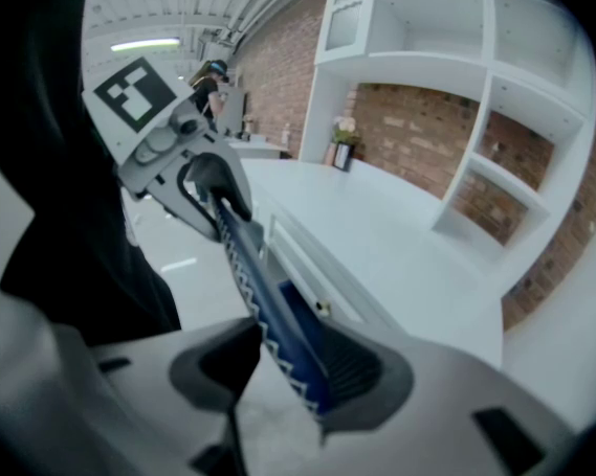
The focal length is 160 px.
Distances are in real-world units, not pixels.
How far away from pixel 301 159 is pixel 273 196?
1.787 ft

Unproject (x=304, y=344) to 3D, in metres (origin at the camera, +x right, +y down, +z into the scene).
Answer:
(0.004, 0.060, 0.077)

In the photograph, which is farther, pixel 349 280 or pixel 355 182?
pixel 355 182

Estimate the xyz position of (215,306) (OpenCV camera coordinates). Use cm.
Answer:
(-50.8, 41.9, 84.7)

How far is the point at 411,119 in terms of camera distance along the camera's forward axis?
54.1cm

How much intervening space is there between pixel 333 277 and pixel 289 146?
1453mm

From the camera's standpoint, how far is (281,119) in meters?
1.373

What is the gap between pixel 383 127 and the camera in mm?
664

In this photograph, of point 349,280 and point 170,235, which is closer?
point 349,280

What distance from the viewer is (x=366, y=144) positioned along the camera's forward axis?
2.558 ft

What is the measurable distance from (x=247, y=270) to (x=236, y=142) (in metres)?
1.639

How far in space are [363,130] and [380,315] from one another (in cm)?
95.5

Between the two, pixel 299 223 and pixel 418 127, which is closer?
pixel 299 223

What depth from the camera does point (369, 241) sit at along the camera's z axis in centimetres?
29.9

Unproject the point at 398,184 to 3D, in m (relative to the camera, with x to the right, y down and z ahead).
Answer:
(0.456, -0.243, 0.626)

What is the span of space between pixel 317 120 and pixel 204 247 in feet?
4.053

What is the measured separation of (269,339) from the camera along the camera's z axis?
78 millimetres

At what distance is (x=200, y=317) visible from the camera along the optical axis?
76.4cm

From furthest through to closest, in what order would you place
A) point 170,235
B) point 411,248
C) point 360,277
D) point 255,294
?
point 170,235
point 411,248
point 360,277
point 255,294

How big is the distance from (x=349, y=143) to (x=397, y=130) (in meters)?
0.261

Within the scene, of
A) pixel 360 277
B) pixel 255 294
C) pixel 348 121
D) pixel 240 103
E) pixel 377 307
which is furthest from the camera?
pixel 240 103

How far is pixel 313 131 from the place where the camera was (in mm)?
753

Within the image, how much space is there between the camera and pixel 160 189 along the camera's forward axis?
0.369 feet
